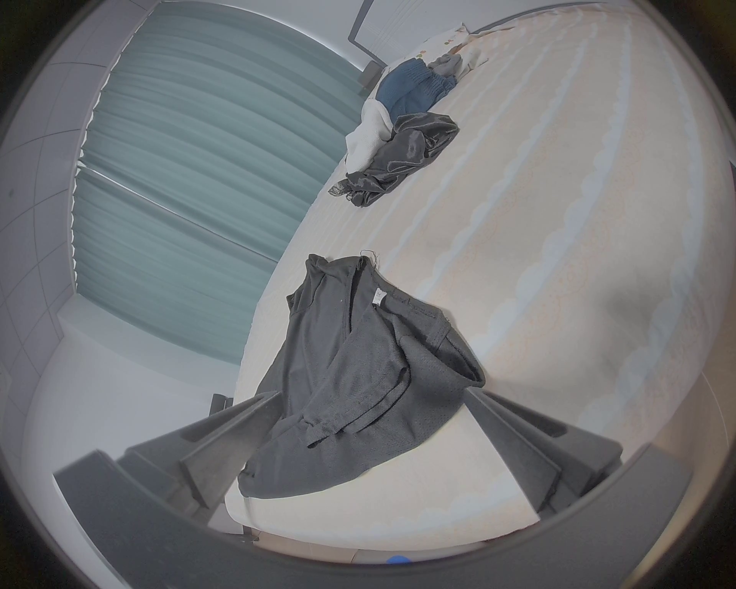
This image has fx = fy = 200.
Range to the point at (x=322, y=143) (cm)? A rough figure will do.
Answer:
126 cm.
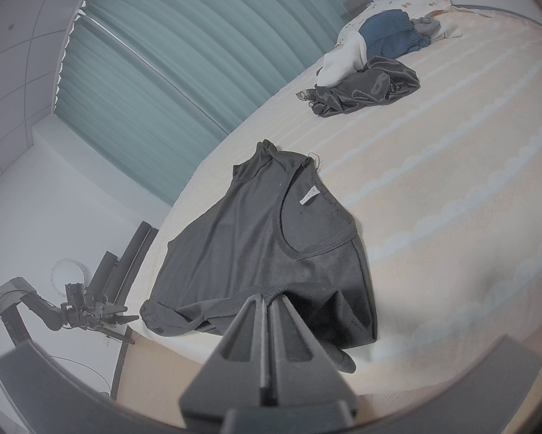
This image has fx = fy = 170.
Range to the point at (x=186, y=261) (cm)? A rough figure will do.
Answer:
40 cm.
